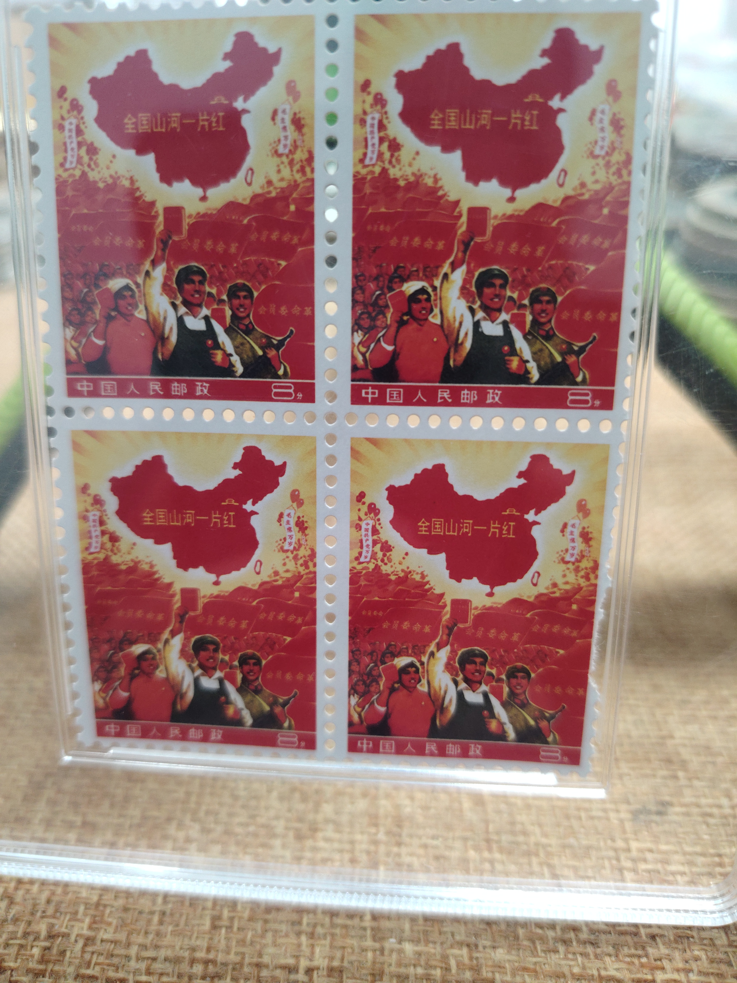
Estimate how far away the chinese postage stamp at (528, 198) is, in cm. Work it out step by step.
Opposite edges: (493, 12), (493, 407)
True size ≈ 3.9 cm
Size in the image = 407 − 12 = 395 px
Focal length ≈ 680 px
Depth = focal length × true size / size in the image = 680 × 3.9 / 395 = 6.7 cm
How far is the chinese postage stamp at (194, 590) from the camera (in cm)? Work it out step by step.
Opposite edges: (192, 433), (192, 741)
True size ≈ 3.5 cm
Size in the image = 741 − 433 = 308 px
Depth = focal length × true size / size in the image = 680 × 3.5 / 308 = 7.7 cm
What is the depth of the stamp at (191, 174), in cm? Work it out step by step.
Opposite edges: (181, 17), (181, 399)
True size ≈ 3.9 cm
Size in the image = 399 − 17 = 382 px
Depth = focal length × true size / size in the image = 680 × 3.9 / 382 = 6.9 cm
